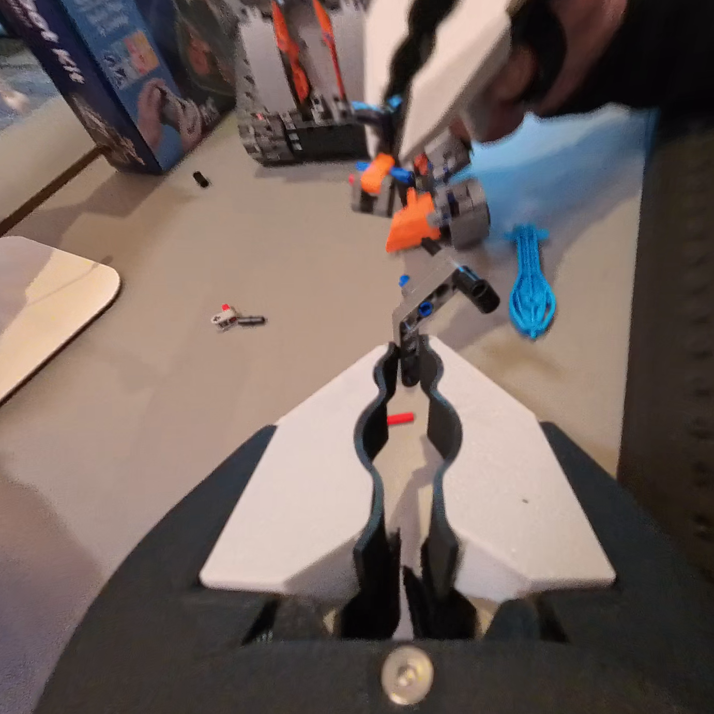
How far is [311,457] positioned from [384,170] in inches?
5.00

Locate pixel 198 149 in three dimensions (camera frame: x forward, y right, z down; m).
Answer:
(0.440, -0.146, -0.197)

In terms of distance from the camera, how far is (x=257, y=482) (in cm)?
8.1

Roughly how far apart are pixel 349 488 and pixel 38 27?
1.408ft

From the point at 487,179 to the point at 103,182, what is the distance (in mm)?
352

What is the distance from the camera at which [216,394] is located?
0.828 ft

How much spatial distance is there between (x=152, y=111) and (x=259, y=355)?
27.4 cm

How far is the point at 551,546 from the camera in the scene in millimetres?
62

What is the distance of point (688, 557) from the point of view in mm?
132

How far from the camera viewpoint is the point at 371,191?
0.169 meters

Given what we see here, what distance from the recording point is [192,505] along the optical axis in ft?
0.256

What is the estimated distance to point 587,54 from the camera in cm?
21.7

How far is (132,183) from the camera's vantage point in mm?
425

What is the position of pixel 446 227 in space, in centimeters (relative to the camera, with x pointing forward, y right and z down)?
(28.5, 6.4, -8.7)

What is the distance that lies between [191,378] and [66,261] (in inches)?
6.98

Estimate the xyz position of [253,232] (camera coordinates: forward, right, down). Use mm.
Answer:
(341, -75, -93)

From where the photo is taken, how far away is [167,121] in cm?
41.5

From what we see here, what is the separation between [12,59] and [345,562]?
4.625m
